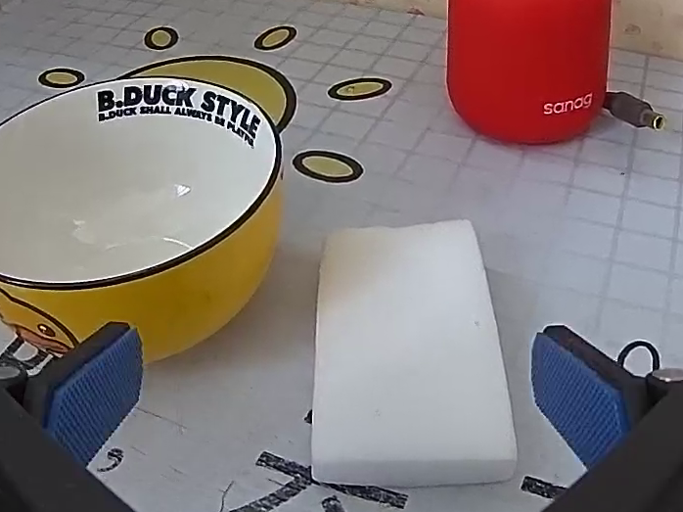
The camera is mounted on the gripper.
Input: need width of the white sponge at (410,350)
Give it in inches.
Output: Around 2.3 inches
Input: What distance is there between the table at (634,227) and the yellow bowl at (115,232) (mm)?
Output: Around 210 millimeters
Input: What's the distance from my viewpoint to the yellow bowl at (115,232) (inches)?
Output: Around 10.5 inches
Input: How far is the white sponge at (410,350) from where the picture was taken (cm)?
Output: Around 22.3 centimeters
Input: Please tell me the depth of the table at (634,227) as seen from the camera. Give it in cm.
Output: Around 29.1 centimeters
